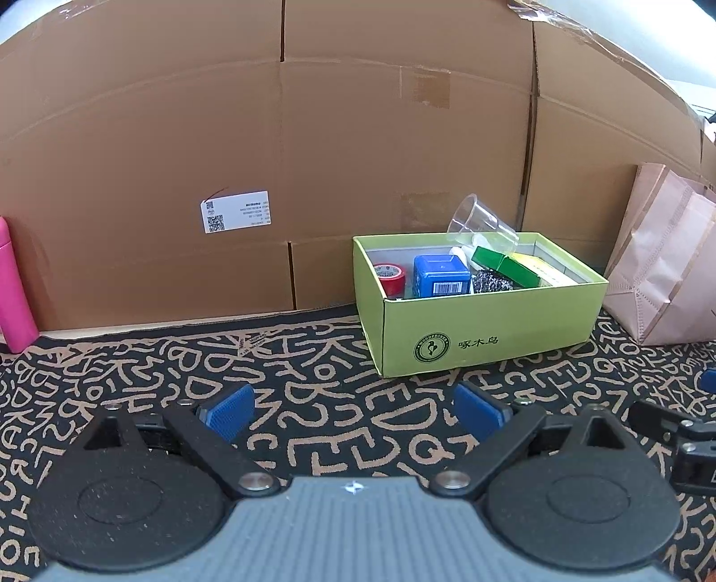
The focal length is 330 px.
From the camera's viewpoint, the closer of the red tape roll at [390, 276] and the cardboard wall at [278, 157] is the cardboard wall.
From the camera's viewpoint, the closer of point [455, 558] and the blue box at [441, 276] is point [455, 558].
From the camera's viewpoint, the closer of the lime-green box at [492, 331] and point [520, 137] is the lime-green box at [492, 331].
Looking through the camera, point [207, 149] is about 0.305 meters away.
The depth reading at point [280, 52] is 0.268 meters.
